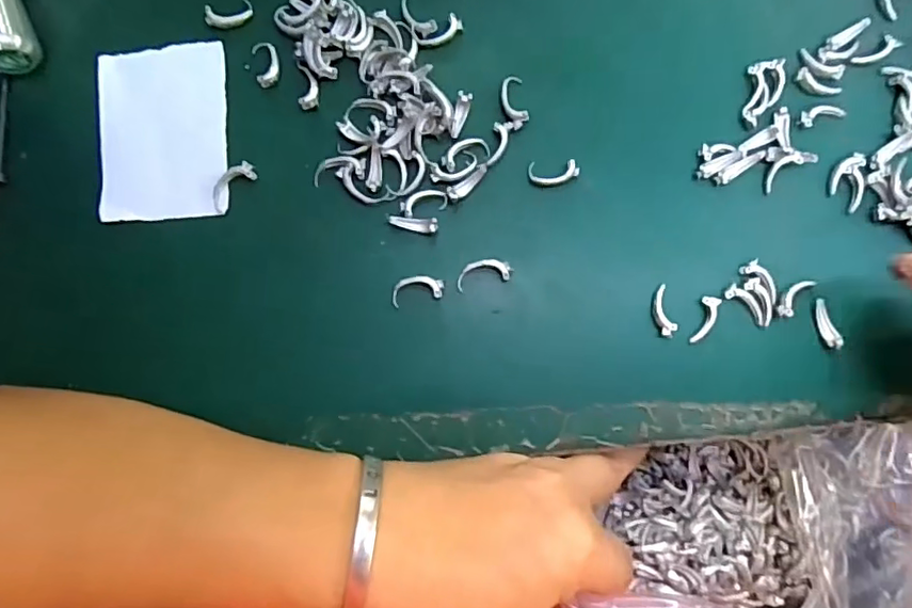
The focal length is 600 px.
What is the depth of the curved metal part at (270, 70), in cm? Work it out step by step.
Edge pixels: (263, 42), (270, 87)
Real size ≈ 2.0 cm
Size in the image = √((270 - 263)² + (87 - 42)²) = 46 px
Depth = focal length × real size / size in the image = 600 × 2.0 / 46 = 26.1 cm
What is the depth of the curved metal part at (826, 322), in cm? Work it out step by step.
Edge pixels: (815, 299), (839, 349)
Real size ≈ 2.2 cm
Size in the image = √((839 - 815)² + (349 - 299)²) = 55 px
Depth = focal length × real size / size in the image = 600 × 2.2 / 55 = 24.0 cm
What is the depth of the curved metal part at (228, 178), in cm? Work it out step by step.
Edge pixels: (213, 204), (254, 166)
Real size ≈ 2.4 cm
Size in the image = √((254 - 213)² + (204 - 166)²) = 56 px
Depth = focal length × real size / size in the image = 600 × 2.4 / 56 = 25.7 cm
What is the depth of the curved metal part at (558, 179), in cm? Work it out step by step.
Edge pixels: (527, 175), (580, 170)
Real size ≈ 2.3 cm
Size in the image = √((580 - 527)² + (175 - 170)²) = 53 px
Depth = focal length × real size / size in the image = 600 × 2.3 / 53 = 26.0 cm
